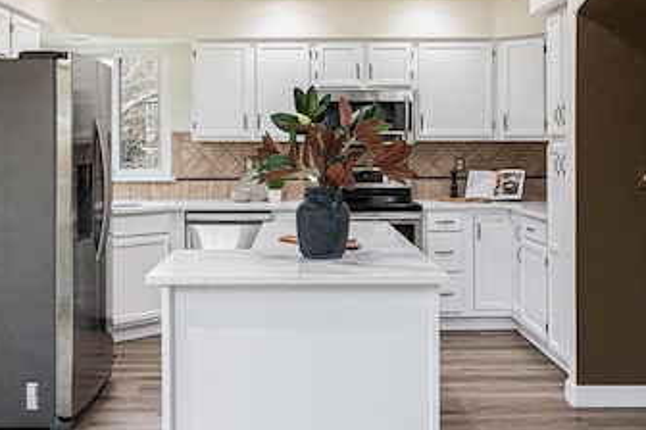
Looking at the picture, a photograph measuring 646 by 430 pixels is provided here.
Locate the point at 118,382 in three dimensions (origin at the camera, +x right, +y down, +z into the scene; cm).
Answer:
(-112, 92, 470)

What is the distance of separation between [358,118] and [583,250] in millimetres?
1860

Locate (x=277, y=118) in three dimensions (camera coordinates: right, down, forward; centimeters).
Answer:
(-15, -33, 287)

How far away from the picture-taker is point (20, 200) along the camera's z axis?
12.4 ft

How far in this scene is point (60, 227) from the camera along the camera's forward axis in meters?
3.81

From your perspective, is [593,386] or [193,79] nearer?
[593,386]

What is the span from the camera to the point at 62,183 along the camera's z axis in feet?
12.5

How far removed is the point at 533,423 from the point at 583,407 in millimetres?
394

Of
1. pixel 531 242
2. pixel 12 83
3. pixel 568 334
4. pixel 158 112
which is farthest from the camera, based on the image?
pixel 158 112

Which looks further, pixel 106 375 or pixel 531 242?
pixel 531 242

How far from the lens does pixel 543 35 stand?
5766 millimetres

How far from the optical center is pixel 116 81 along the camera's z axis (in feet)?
21.0

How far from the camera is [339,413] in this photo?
2779 millimetres

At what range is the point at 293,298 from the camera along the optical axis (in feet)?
9.03

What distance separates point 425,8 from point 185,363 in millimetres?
3953

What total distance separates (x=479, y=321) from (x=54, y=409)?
10.2ft

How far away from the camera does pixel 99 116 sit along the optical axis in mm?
4306

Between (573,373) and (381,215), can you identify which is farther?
(381,215)

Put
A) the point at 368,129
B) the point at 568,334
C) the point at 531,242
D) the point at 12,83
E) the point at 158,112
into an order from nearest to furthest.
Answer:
the point at 368,129, the point at 12,83, the point at 568,334, the point at 531,242, the point at 158,112

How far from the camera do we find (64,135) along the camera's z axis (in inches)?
149

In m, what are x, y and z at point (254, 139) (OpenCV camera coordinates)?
(-0.50, -0.55, 6.12)

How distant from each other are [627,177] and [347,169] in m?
1.93

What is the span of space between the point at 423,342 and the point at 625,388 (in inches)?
79.0
